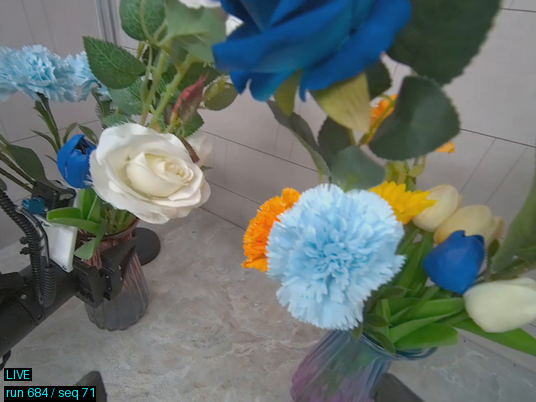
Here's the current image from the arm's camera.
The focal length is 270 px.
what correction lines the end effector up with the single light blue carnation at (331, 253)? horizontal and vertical right 43 mm / up 18 mm
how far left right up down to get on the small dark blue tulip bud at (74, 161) left 130 mm / up 35 mm
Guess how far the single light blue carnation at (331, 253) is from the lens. 130 mm
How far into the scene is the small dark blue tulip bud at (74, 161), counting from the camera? 213 mm
